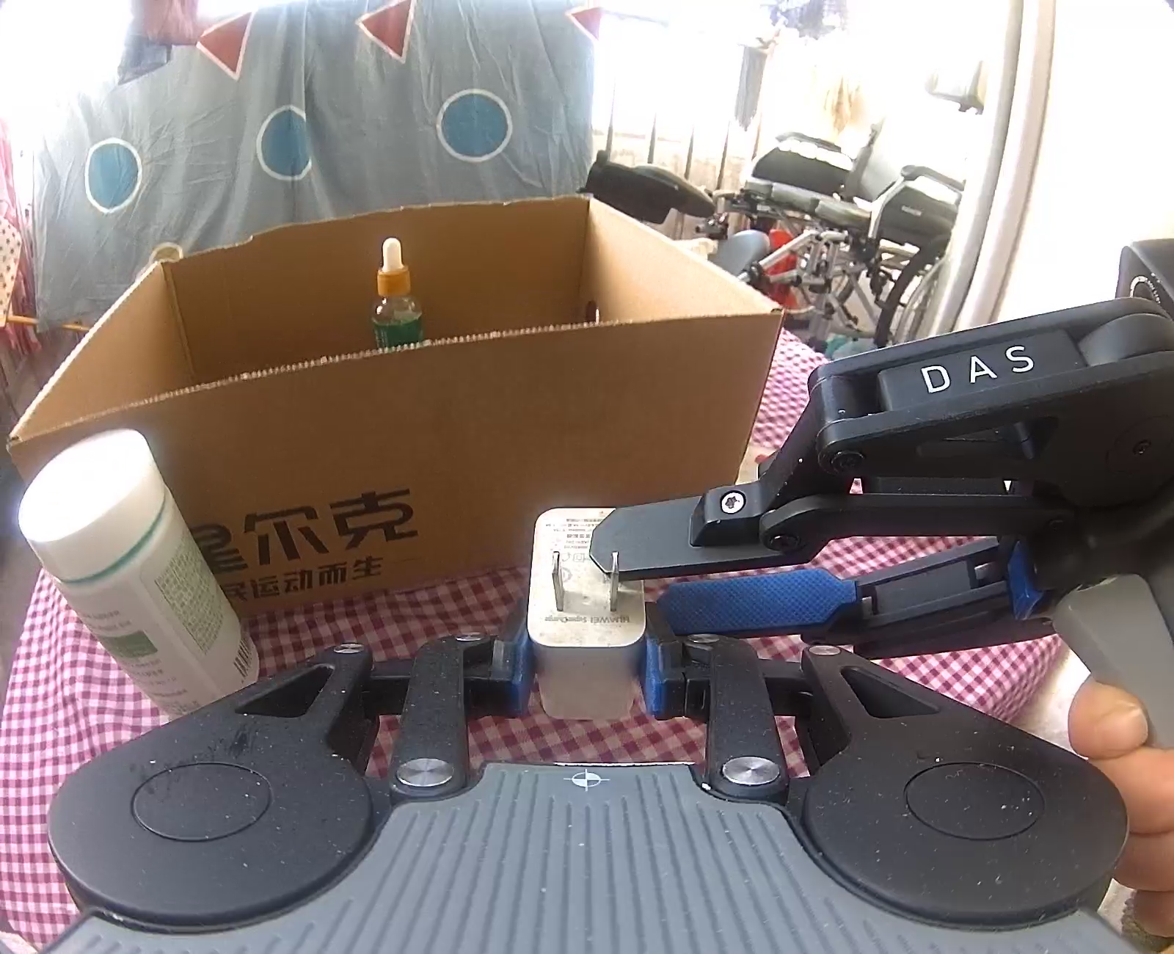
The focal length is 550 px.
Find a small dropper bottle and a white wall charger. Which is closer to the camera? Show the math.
Small dropper bottle: pixel (395, 301), depth ~ 30.4 cm
White wall charger: pixel (588, 646), depth ~ 11.3 cm
Depths: 11.3 < 30.4
Answer: white wall charger
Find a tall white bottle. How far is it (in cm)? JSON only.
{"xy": [138, 571], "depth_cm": 10.7}
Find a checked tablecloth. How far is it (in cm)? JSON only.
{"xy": [453, 594], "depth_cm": 22.5}
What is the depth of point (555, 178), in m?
1.424
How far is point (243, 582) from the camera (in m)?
0.184
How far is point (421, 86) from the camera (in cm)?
112.2
